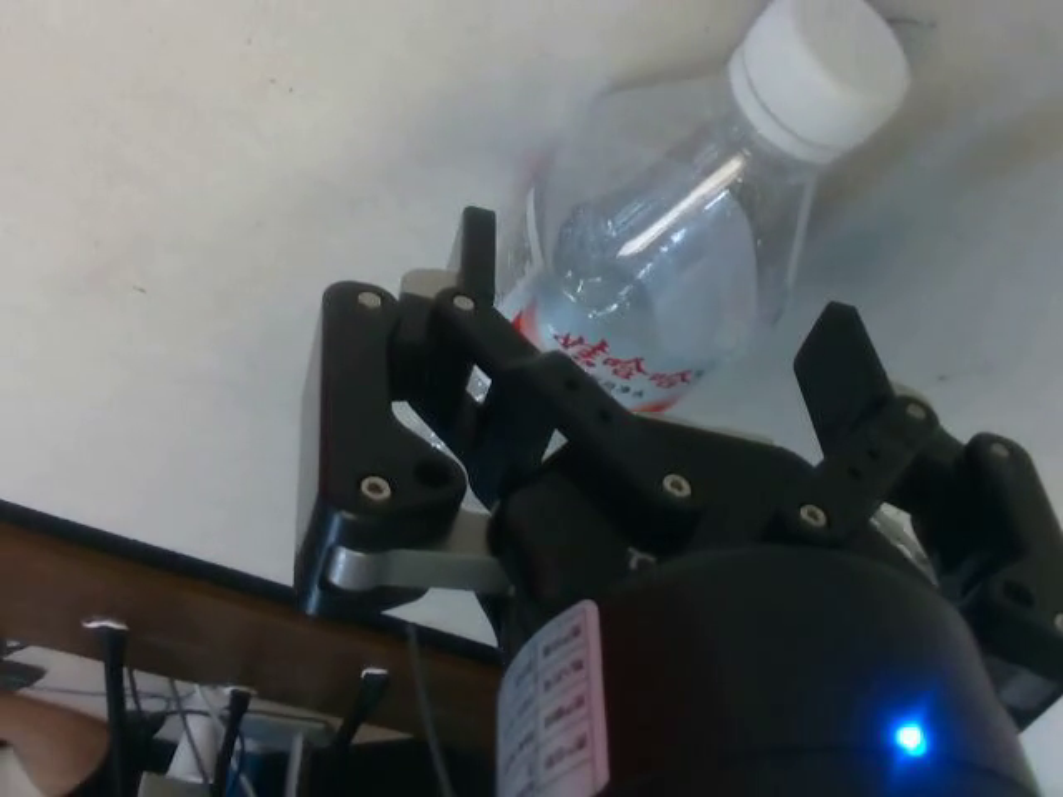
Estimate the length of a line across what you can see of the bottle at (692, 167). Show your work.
Real size ≈ 6.2 cm
Opposite edges: (597, 103), (800, 241)
Apparent size = √((800 - 597)² + (241 - 103)²) = 245 px
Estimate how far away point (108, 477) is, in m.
0.517
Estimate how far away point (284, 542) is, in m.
0.583
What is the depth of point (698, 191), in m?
0.220
